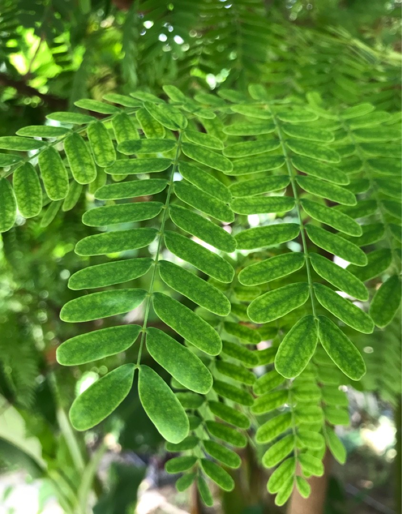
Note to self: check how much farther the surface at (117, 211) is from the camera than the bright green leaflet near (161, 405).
~0.023 m.
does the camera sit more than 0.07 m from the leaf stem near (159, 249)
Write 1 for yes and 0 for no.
1
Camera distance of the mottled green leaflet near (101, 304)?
~0.138 m.
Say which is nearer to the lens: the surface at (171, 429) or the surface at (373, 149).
The surface at (171, 429).
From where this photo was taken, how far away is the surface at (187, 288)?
~0.141 m.
